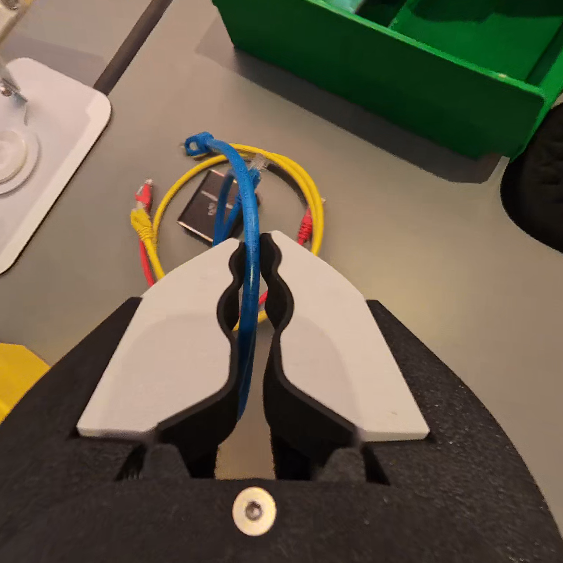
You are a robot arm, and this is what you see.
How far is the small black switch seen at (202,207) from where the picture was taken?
The distance between the lens and the small black switch seen at (202,207) is 30.4 centimetres.
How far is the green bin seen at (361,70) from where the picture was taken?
The distance between the lens and the green bin seen at (361,70) is 27.3 centimetres.
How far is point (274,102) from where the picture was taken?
The distance between the lens and point (274,102) is 33.8 centimetres.
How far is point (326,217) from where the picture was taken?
The distance between the lens and point (326,217) is 31.4 centimetres.
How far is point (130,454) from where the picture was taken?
The distance between the lens and point (130,454) is 6.0 centimetres.
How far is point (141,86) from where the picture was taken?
The distance between the lens and point (141,86) is 35.7 centimetres.
